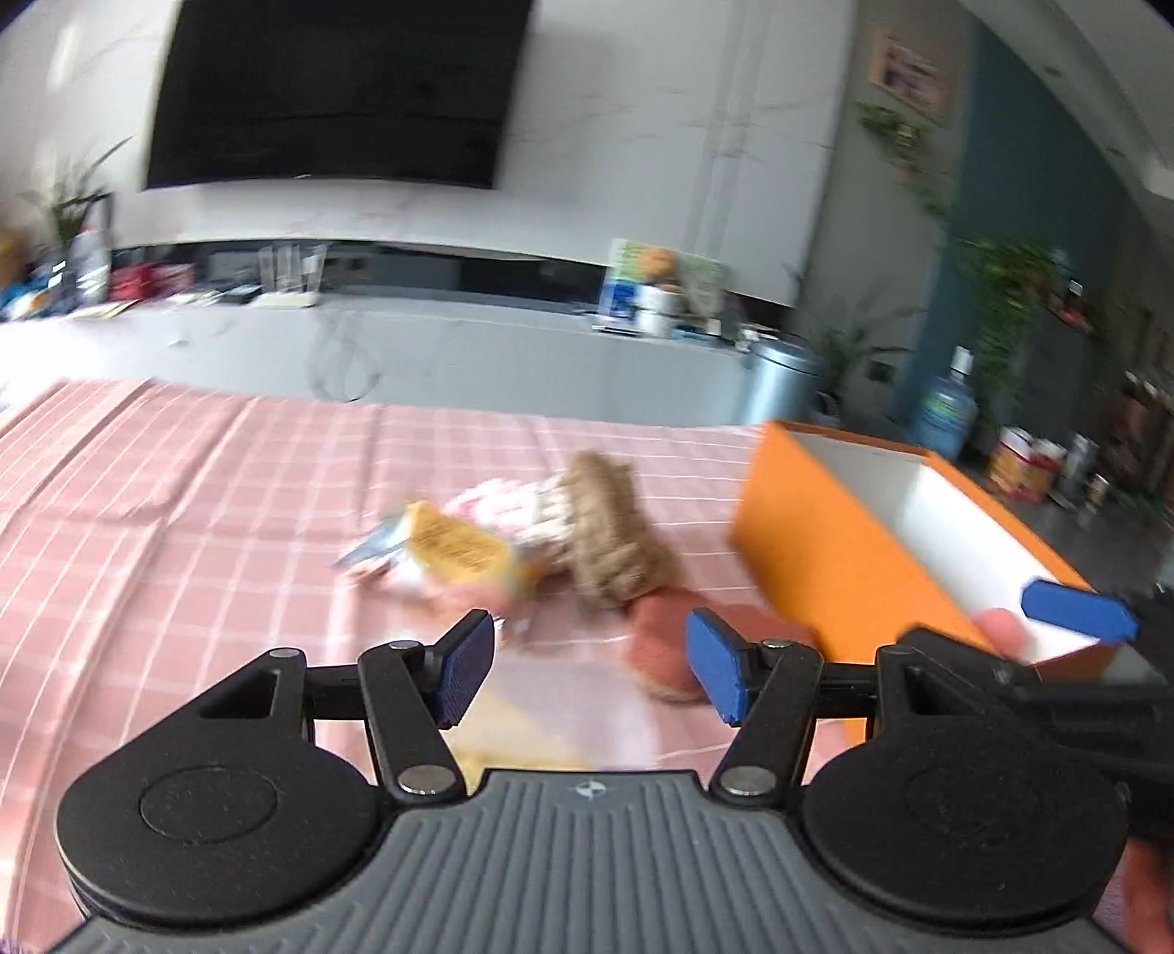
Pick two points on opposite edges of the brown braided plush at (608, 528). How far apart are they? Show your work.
Actual size ≈ 9.5 cm
Edge pixels: (578, 454), (636, 597)
Size in the image = sqrt((636 - 578)^2 + (597 - 454)^2) = 154 px
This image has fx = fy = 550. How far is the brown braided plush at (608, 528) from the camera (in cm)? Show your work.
Depth = focal length * actual size / size in the image = 550 * 9.5 / 154 = 33.9 cm
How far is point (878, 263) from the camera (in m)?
1.934
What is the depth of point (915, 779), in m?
0.054
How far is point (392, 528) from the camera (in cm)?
34.1
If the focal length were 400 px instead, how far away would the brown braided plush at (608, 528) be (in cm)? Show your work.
Depth = focal length * actual size / size in the image = 400 * 9.5 / 154 = 24.7 cm
